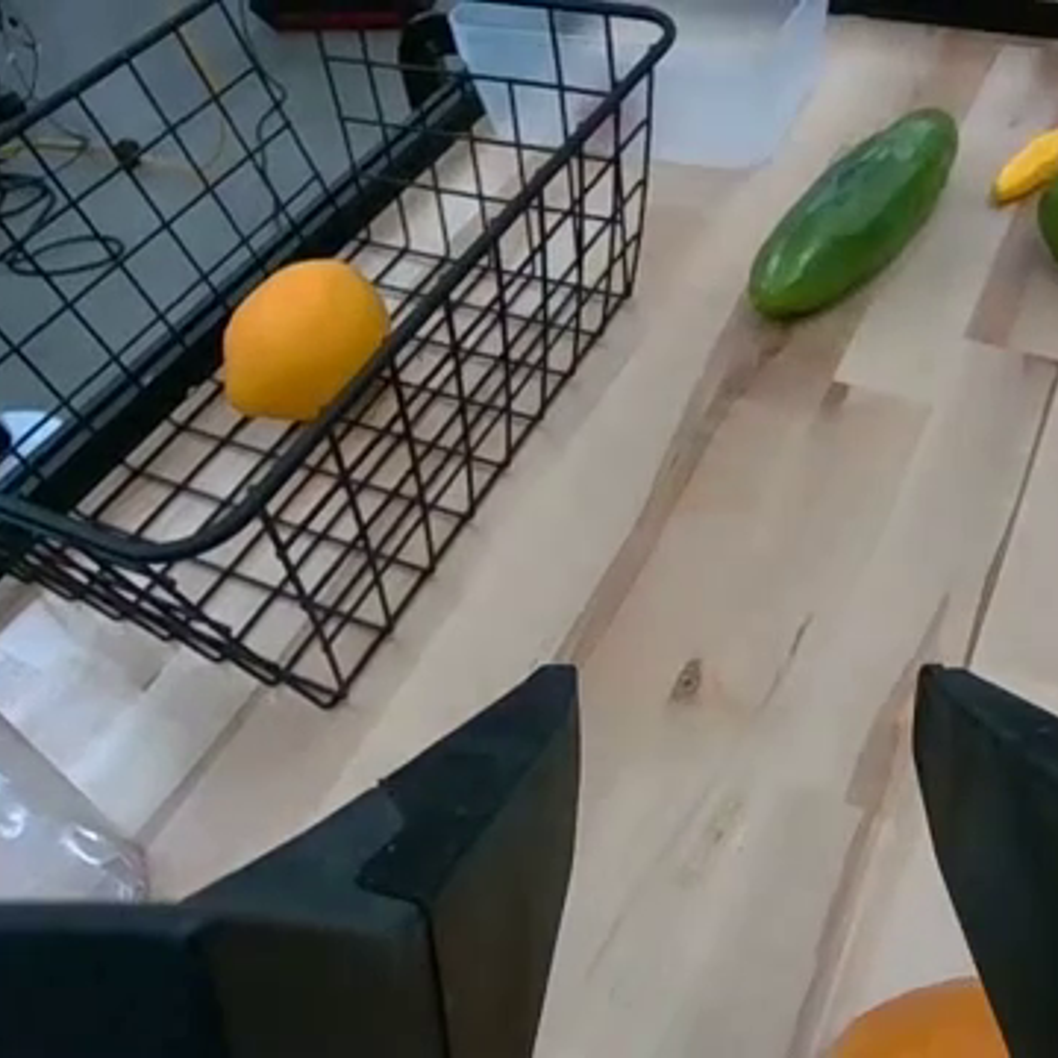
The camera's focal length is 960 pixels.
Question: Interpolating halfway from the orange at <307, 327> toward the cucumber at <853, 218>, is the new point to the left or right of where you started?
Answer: Right.

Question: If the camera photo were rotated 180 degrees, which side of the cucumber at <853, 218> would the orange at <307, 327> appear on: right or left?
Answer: Right.

